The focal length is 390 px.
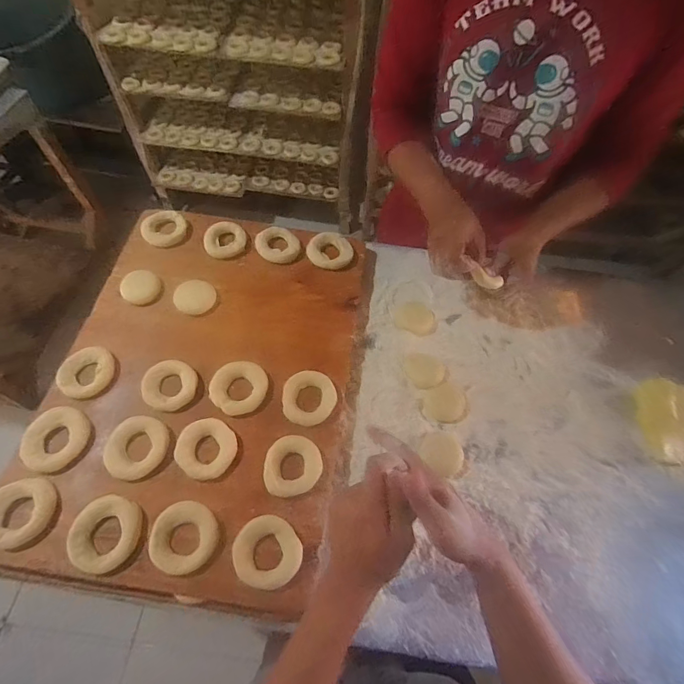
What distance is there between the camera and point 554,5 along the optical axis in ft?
1.69

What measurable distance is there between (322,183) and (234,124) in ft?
1.43

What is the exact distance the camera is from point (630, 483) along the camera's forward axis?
1.900 ft

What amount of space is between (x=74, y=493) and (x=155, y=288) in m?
0.33

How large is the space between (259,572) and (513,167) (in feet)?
2.36

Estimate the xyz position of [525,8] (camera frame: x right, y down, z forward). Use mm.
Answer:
(248, -451, 525)

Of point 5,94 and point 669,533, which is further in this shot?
point 5,94

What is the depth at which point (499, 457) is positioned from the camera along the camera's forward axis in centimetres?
58.4

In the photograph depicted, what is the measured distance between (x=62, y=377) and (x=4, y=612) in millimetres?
1200

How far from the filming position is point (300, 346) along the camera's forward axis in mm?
635

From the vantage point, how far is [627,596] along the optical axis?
1.656 ft

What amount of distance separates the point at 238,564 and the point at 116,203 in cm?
220.3

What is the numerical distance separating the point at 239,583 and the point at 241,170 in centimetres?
183.8

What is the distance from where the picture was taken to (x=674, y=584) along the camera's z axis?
517 mm

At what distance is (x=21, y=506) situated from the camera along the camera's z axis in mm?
499

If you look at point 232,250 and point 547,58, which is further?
point 232,250

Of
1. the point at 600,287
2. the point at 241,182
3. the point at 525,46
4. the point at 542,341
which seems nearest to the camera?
the point at 525,46

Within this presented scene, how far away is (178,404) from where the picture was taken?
22.33 inches

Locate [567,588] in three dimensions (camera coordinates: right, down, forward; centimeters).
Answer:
(29.4, 32.1, 50.5)

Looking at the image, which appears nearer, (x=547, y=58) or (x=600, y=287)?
(x=547, y=58)

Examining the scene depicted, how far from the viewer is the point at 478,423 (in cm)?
61.2

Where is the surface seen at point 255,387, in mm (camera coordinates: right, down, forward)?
(-131, 68, 587)

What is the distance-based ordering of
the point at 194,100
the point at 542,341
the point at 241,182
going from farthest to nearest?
the point at 241,182 > the point at 194,100 > the point at 542,341
